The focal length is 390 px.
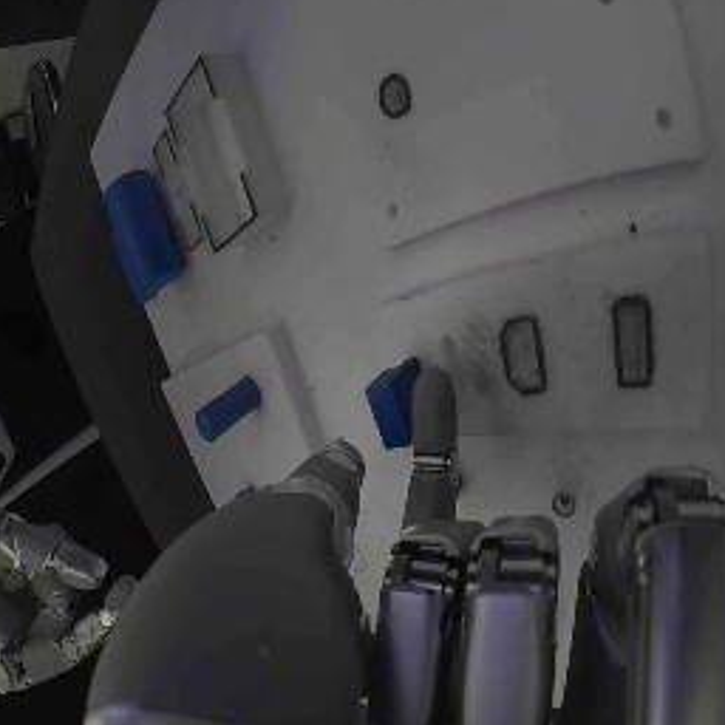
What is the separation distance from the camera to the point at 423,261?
5.97 inches

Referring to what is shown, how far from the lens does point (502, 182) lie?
118mm

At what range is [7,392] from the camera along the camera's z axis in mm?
883

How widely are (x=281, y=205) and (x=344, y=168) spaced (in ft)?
0.117

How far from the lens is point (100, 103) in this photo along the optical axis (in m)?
0.254

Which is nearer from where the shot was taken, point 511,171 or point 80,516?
point 511,171

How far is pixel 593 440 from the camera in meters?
0.131

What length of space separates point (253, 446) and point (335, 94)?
0.548 ft

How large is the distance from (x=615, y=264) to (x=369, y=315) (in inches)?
3.98

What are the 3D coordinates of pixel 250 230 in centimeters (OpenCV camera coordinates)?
(-5.0, -5.0, 17.3)

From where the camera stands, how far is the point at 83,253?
34.7cm

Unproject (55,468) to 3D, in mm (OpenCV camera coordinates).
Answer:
(-897, 196, 896)

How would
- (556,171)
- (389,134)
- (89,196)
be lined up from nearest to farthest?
(556,171)
(389,134)
(89,196)

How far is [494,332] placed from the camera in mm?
135

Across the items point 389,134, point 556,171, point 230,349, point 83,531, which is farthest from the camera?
point 83,531

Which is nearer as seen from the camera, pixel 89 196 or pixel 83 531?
pixel 89 196

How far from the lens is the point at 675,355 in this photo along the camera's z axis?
0.326ft

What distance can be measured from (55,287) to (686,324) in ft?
1.999

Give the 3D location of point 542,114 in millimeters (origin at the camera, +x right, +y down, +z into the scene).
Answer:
(53, -62, 104)

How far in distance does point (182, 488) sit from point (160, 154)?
0.941 feet

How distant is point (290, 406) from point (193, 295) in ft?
0.322

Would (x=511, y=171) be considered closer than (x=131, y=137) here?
Yes

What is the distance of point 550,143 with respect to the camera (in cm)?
10.6
